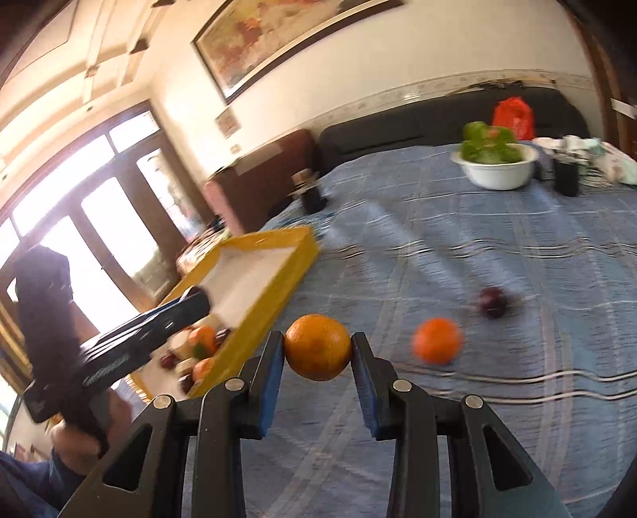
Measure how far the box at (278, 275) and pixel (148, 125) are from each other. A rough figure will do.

3.7 metres

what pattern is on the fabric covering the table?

It has a plaid-like pattern of pale stripes and lines.

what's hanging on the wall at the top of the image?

It's a framed picture, like a painting, in a dark frame.

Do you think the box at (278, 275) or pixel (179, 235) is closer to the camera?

the box at (278, 275)

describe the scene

A gripper holds an orange fruit over a table covered in blue cloth, with more fruit lying on the cloth and in a shallow yellow-edged box. A white bowl with something green in it sits toward the back, and a person's hand holds a second black device at the left. Behind are large bright windows, dark seating and a framed picture on the wall.

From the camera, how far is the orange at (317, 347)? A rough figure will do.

0.1 metres

